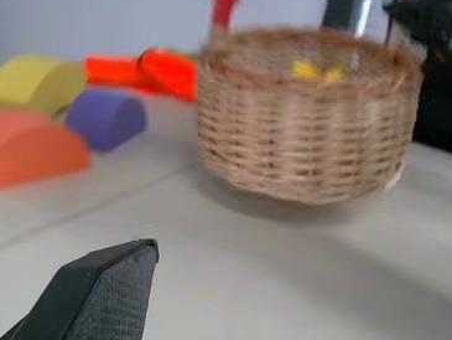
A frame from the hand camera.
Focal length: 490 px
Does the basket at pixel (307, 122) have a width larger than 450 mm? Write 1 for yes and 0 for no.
0
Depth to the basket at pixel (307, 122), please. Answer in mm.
363 mm
